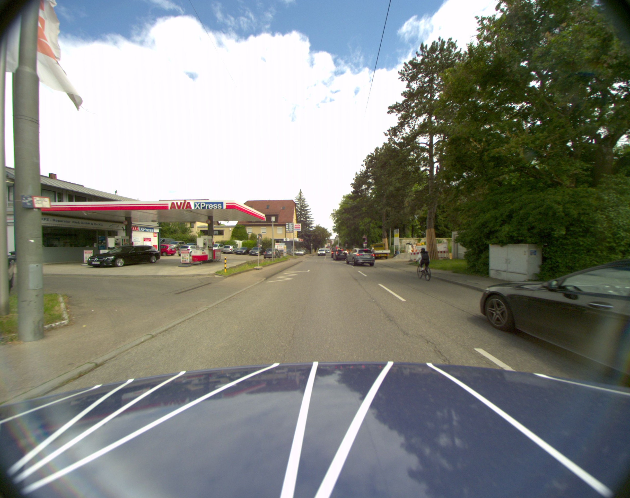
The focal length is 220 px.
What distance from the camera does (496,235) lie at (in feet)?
33.1

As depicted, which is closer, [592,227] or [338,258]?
[592,227]

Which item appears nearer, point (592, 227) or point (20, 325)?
point (20, 325)

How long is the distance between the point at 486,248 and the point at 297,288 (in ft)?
32.3

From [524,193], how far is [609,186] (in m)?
2.09

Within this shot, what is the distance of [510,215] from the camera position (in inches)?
355

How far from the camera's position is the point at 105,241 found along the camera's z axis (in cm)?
2075

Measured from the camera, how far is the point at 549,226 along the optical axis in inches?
299

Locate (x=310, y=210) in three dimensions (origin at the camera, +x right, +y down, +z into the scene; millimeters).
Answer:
(-1844, -12993, 71260)

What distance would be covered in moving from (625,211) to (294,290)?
10.7 m

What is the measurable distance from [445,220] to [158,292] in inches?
2128

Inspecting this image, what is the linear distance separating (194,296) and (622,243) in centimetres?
1371

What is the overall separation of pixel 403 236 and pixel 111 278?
2133 inches

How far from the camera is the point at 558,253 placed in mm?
7845

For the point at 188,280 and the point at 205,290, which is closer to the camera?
the point at 205,290

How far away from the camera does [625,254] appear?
21.8 feet

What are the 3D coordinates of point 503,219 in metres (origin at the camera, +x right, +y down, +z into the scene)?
(7.75, -1.34, 9.17)

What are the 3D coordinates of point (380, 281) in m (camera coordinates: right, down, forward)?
(3.09, 1.43, 10.60)

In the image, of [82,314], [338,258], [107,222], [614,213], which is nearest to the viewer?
[82,314]

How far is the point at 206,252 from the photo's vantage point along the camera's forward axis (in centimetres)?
1749

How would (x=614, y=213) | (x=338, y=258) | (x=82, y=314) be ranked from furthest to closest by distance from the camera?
(x=338, y=258), (x=614, y=213), (x=82, y=314)

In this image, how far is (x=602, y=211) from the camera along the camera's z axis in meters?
6.85

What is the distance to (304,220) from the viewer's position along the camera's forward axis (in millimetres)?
70783
